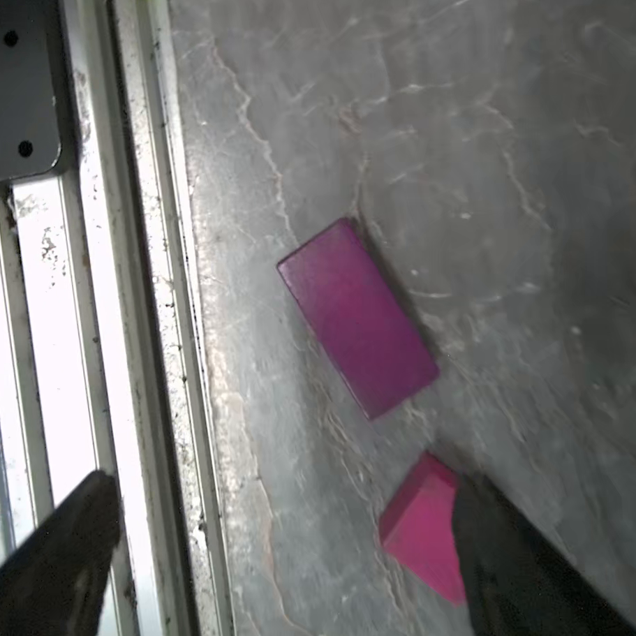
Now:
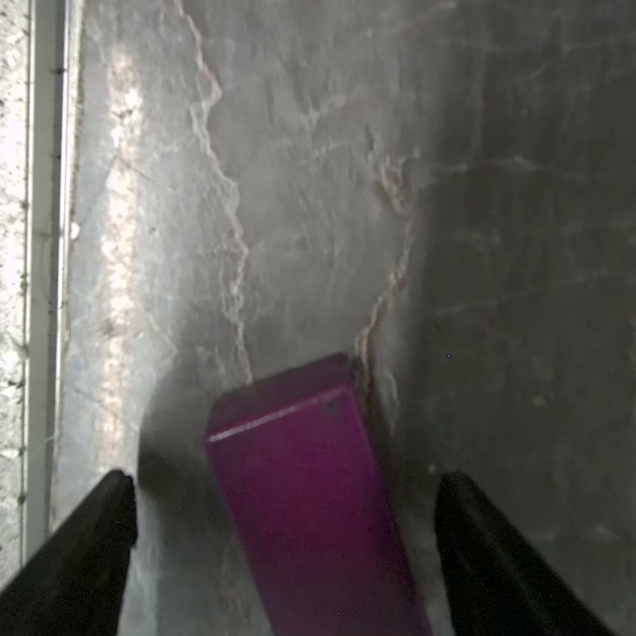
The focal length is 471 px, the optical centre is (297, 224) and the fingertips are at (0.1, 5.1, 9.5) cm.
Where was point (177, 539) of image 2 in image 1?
[278, 353]
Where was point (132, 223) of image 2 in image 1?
[219, 177]
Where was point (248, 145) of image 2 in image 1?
[269, 120]
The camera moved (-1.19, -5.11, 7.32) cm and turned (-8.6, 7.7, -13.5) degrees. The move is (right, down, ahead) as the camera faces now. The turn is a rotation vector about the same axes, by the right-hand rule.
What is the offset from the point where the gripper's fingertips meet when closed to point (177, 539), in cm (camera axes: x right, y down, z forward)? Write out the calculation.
In image 1: (278, 353)
Lens distortion: small
With the camera's turn undone = (278, 353) rotated by (8.6, -7.7, 13.5) degrees = (194, 266)
Shift in y = 266 - 539 = -273 px
Pixels from centre = 266 - 224 = 42 px
Depth = (focal length * move down - pixels from centre * move ahead) / shift = (471 * (-5.11) - 42 * 7.32) / (-273) = (-2406.81 - 307.44) / (-273) = -2714.25 / (-273) = 9.9 cm
Right of the camera ~ -2.5 cm
Down from the camera ~ 6.2 cm
Offset = (right, down, depth) - fingertips = (-2.5, 6.2, 9.9) - (0.1, 5.1, 9.5) = (-2.6, 1.1, 0.4) cm
Between the fingers? maybe
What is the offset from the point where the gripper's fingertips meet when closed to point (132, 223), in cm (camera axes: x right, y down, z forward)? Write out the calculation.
In image 1: (219, 177)
Lens distortion: small
With the camera's turn undone = (219, 177) rotated by (8.6, -7.7, 13.5) degrees = (172, 76)
Shift in y = 76 - 223 = -147 px
Pixels from centre = 76 - 224 = -148 px
Depth = (focal length * move down - pixels from centre * move ahead) / shift = (471 * (-5.11) - (-148) * 7.32) / (-147) = (-2406.81 - (-1083.36)) / (-147) = -1323.45 / (-147) = 9.0 cm
Right of the camera = (x - centre x) * depth / focal length = (132 - 297) * 9.0 / 471 = -3.2 cm
Down from the camera = (y - centre y) * depth / focal length = (223 - 224) * 9.0 / 471 = 0.0 cm
Offset = (right, down, depth) - fingertips = (-3.2, 0.0, 9.0) - (0.1, 5.1, 9.5) = (-3.3, -5.1, -0.5) cm
Between the fingers? no
